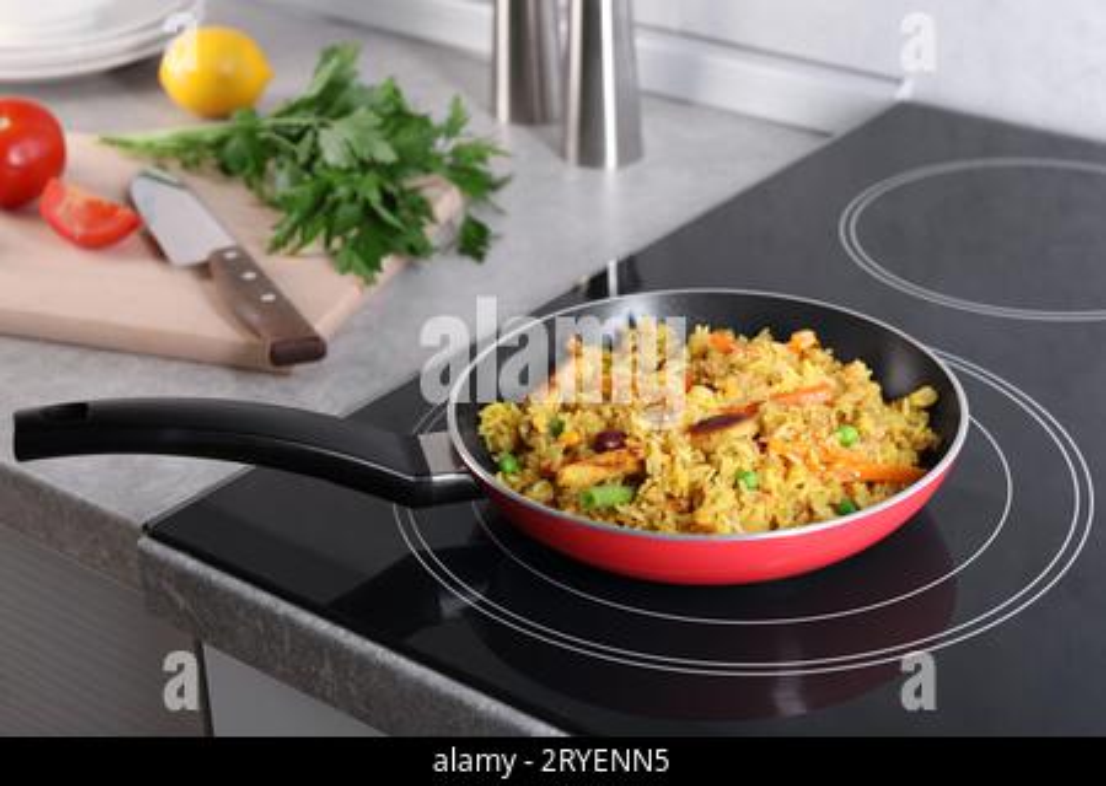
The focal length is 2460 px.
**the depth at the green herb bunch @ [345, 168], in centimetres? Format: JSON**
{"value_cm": 149.4}

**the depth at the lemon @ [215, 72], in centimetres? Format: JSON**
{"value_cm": 163.7}

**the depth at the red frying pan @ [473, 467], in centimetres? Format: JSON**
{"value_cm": 117.7}

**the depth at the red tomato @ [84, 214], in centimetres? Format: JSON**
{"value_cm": 147.5}

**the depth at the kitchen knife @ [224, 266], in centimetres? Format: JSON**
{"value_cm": 142.4}

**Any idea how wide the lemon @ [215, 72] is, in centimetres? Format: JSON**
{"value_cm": 5.9}

